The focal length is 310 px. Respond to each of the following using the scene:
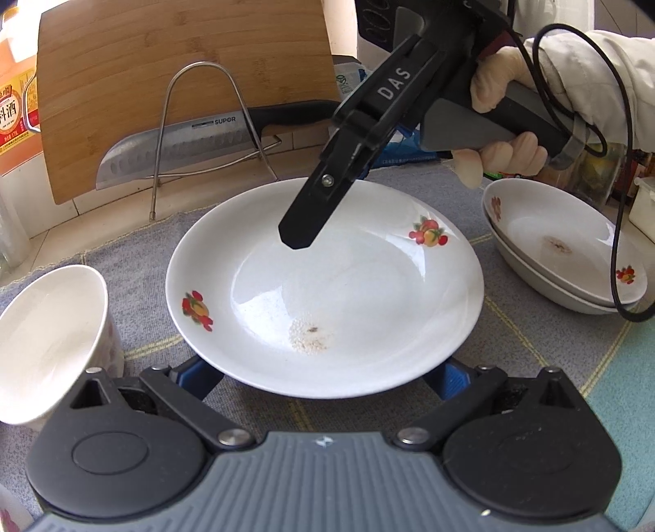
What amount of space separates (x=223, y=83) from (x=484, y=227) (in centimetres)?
30.5

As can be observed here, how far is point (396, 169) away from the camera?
1.161 feet

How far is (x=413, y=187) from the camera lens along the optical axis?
0.32 meters

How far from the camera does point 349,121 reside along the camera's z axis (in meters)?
0.10

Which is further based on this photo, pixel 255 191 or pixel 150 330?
pixel 255 191

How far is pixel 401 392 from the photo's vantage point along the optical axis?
15.0 centimetres

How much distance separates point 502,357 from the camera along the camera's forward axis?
0.16 m

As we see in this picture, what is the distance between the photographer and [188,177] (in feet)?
1.16

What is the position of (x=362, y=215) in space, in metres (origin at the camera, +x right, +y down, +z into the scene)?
(0.028, -0.043, 0.216)

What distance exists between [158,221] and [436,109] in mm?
271

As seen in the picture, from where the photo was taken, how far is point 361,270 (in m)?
0.19

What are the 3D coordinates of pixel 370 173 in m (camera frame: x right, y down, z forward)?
(0.055, -0.119, 0.344)

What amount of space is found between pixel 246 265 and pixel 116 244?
168mm

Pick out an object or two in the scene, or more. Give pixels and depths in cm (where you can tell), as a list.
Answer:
- knife (184,147): 27.1 cm
- bamboo cutting board (129,71): 21.5 cm
- oil bottle (16,107)

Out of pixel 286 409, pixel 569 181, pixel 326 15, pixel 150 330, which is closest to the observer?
pixel 286 409

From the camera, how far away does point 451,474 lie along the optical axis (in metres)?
0.05

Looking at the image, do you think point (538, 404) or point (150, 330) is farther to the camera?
point (150, 330)

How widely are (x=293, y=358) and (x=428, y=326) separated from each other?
67 millimetres
